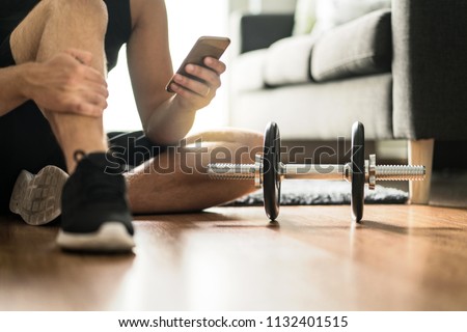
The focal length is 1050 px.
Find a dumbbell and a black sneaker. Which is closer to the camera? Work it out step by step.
Dumbbell: at (280, 170), depth: about 181.8 cm
Black sneaker: at (95, 209), depth: about 142.8 cm
Depths: 142.8 < 181.8
Answer: black sneaker
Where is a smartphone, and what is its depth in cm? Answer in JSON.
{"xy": [201, 54], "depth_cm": 180.1}
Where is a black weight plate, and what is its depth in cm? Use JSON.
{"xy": [358, 170], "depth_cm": 176.6}
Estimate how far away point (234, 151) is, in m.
2.07
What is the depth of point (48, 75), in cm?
157.6
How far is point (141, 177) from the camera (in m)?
1.98
